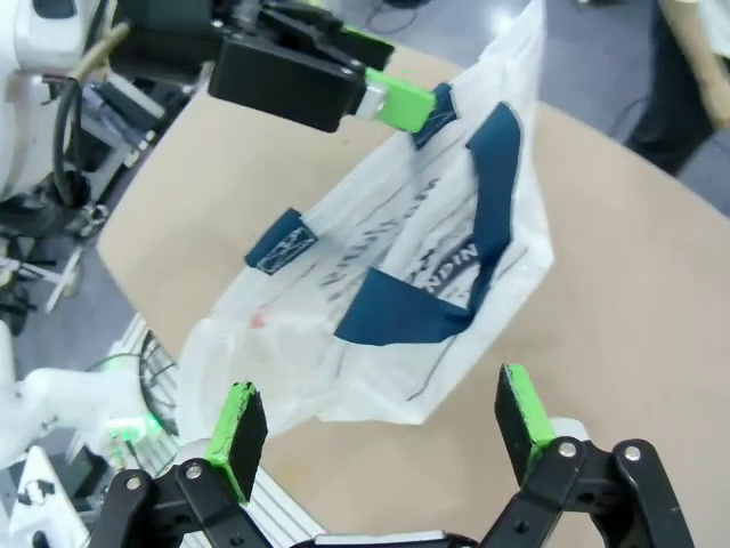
How far is pixel x=695, y=363 from me, looking through this camera? Tell me briefly.
It's about 14.0 in away.
Answer this for the image: pixel x=237, y=480 closer to the camera than pixel x=357, y=530? Return a boolean.
True
checking depth order, pixel x=437, y=457 or pixel x=159, y=164 nearer the camera? Tell me briefly.
Pixel x=437, y=457.
is the camera less than 27 in away from pixel x=467, y=417
Return a boolean.
True
Please report the distance between the lens and pixel x=680, y=251. Tell me briefly.
About 15.4 in from the camera.
Distance between pixel x=680, y=251 and pixel x=357, y=530 please
Tell me briefly.
Just about 20.1 in.
